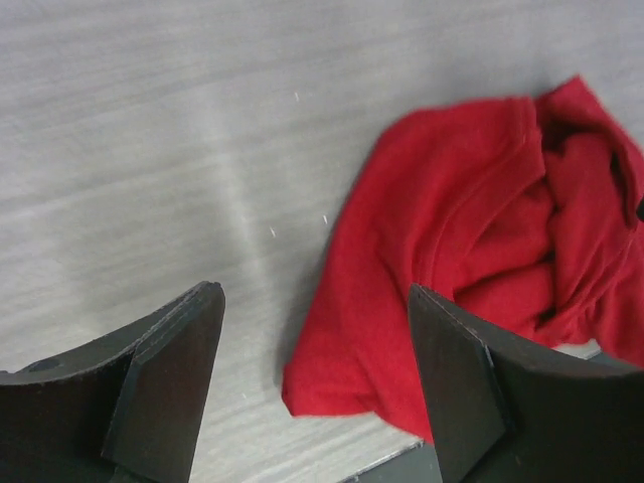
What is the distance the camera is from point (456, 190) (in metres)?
0.233

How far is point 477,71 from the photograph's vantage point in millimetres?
281

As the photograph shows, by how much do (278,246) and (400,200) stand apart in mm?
80

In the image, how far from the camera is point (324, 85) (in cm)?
24.9

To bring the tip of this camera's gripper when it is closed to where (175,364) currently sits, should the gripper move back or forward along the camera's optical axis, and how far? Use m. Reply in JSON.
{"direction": "back", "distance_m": 0.050}

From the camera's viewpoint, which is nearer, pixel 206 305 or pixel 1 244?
pixel 206 305

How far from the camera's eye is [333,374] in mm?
228

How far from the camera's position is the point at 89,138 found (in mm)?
213

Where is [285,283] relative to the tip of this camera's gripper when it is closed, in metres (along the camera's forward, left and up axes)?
(0.098, 0.020, -0.006)

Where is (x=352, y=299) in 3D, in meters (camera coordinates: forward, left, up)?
(0.231, -0.017, -0.032)

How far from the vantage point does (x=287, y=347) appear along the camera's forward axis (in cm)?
25.0

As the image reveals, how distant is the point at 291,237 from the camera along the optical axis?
0.812ft

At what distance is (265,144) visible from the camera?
24.0 centimetres

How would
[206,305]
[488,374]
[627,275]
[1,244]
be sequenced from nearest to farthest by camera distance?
[488,374] → [206,305] → [1,244] → [627,275]

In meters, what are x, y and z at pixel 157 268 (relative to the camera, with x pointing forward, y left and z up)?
(0.226, 0.095, -0.014)

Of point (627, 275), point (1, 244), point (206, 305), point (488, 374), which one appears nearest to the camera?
point (488, 374)

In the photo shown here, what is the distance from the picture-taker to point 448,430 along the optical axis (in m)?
0.104

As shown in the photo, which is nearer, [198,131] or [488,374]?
[488,374]

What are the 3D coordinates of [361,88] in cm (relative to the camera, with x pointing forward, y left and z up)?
(25.6, -2.5, 10.1)

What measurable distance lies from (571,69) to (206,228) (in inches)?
11.83

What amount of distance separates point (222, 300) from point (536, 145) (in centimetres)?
19.5

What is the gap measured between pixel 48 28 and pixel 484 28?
27.5cm

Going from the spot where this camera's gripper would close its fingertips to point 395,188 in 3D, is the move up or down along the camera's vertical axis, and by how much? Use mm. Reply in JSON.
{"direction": "up", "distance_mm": 52}

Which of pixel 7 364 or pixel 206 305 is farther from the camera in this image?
pixel 7 364

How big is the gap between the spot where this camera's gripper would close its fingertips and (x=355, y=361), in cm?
9.5

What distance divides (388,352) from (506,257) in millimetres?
92

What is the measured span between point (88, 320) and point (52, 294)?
0.074 feet
